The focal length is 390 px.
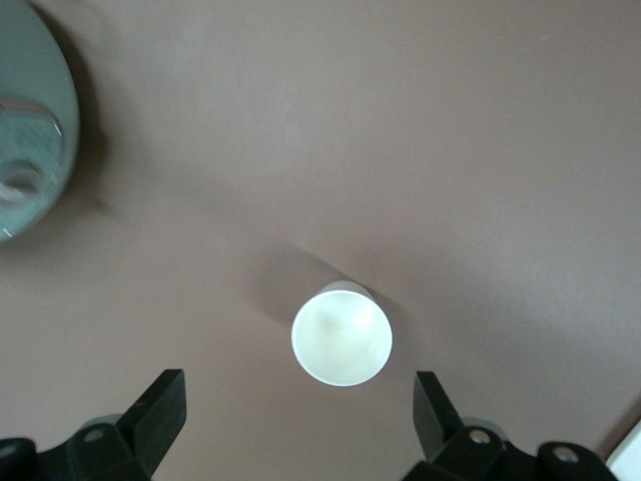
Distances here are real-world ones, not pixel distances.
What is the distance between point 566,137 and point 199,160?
333 mm

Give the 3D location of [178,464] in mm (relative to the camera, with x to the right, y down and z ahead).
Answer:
(-157, 238, 417)

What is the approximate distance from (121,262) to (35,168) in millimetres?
116

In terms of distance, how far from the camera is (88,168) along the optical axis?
373 millimetres

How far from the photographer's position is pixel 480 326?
372 mm

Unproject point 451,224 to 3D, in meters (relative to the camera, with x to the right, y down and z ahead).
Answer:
(0.118, -0.018, 0.359)

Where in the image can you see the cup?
(342, 336)

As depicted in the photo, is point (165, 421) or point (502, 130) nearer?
point (165, 421)

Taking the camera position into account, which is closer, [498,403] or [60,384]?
[498,403]

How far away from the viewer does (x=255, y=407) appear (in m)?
0.401

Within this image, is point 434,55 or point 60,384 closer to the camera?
point 434,55

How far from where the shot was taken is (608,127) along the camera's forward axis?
1.109ft

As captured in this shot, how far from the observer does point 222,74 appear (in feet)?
1.155

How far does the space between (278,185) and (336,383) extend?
0.182 m

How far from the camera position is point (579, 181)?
346 mm

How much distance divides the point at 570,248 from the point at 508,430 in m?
0.191

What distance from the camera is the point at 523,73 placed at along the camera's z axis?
33.6cm

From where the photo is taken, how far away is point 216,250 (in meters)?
0.378
